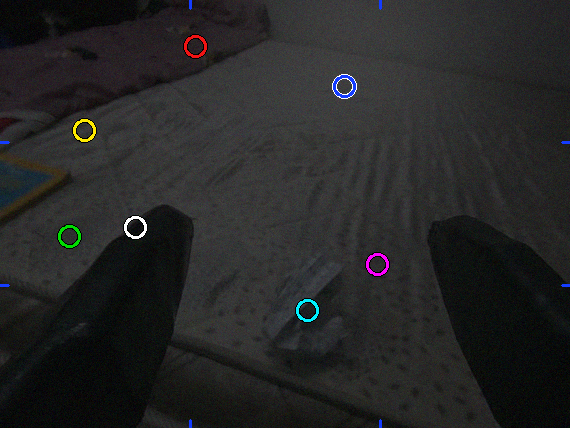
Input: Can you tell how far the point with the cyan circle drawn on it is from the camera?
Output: about 28.4 cm
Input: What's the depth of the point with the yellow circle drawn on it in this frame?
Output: about 62.3 cm
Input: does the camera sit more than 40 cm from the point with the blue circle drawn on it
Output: yes
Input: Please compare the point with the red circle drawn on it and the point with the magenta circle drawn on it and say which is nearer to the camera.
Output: the point with the magenta circle drawn on it
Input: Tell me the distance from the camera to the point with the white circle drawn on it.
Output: about 8.0 cm
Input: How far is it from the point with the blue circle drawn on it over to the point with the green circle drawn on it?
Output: about 81.0 cm
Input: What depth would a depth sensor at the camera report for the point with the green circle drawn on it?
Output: about 40.0 cm
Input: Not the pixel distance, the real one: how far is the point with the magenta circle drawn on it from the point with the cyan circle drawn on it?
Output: about 15.3 cm
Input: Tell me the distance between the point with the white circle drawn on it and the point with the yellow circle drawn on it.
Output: about 64.2 cm
